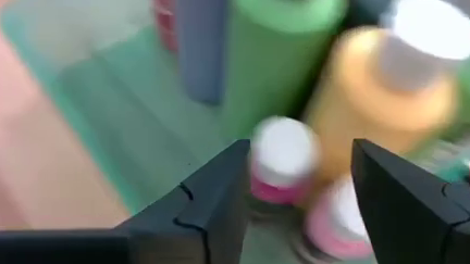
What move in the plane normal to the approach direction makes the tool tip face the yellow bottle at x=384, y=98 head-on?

1.2 in to the right and 0.4 in up

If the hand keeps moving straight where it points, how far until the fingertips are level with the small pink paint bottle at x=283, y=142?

1.5 in

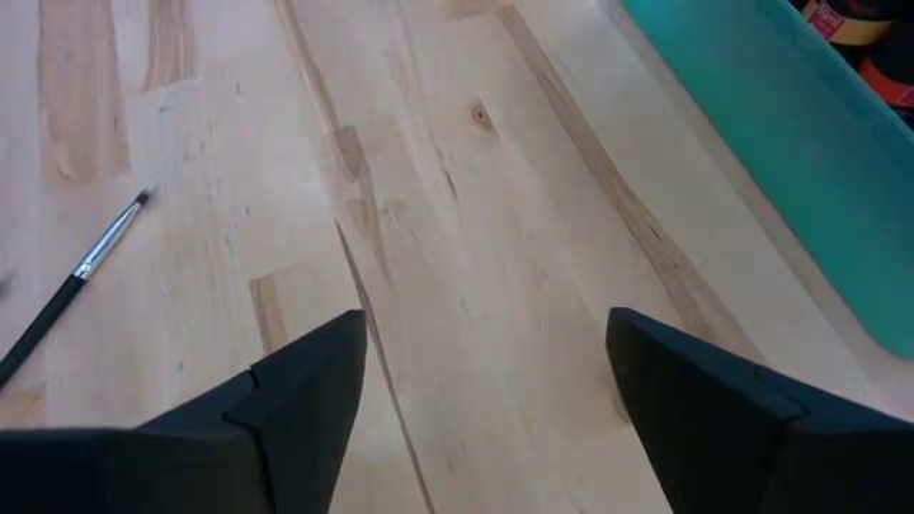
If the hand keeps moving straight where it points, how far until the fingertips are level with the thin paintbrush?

3.7 in

